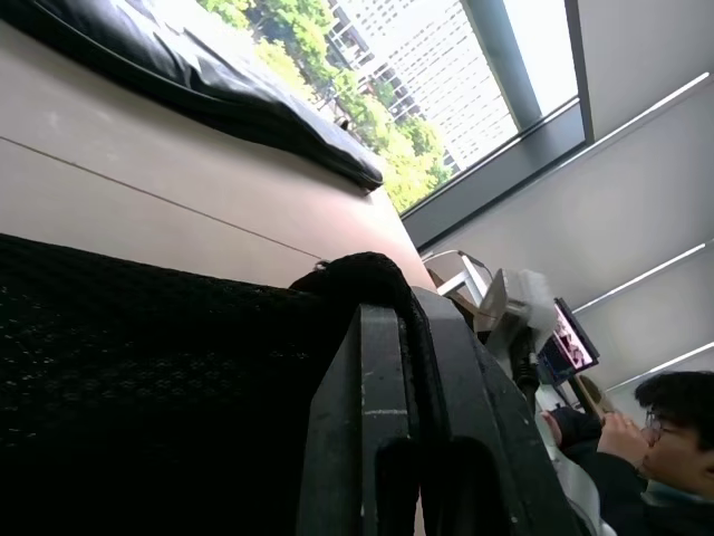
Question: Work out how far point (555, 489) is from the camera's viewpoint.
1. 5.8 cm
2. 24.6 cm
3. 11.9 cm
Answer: 1.

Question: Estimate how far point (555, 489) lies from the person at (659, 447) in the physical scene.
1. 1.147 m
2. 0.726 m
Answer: 1.

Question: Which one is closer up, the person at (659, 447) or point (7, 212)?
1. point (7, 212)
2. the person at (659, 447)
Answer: 1.

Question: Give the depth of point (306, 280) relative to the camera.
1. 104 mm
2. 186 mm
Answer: 1.

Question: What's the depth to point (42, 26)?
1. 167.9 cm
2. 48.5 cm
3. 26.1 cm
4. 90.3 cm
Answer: 3.

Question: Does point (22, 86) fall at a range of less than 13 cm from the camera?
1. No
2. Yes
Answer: 1.

